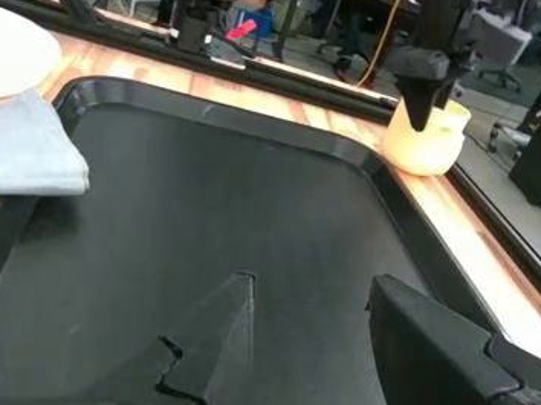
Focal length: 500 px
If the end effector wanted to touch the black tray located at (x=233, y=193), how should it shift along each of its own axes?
It's 5.0 centimetres to the left, 7.9 centimetres down and 32.8 centimetres forward.
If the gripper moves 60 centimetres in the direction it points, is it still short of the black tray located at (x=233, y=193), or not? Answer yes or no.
no
